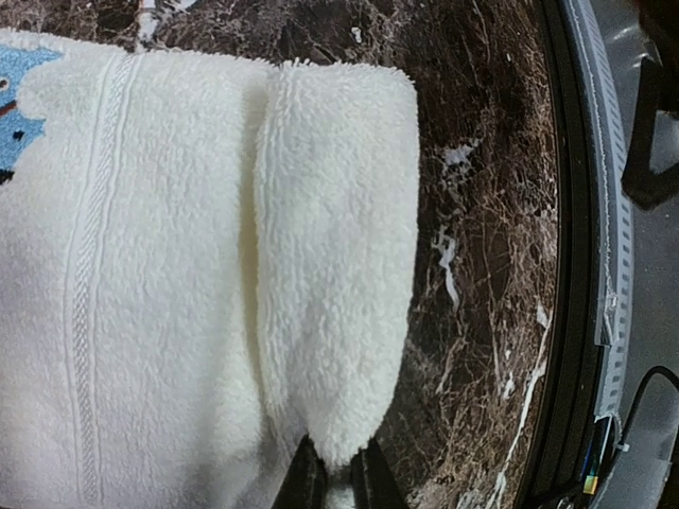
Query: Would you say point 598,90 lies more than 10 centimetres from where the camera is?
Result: yes
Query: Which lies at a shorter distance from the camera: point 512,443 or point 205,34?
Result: point 205,34
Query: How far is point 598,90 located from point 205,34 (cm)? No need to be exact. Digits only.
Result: 30
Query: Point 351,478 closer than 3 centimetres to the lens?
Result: no
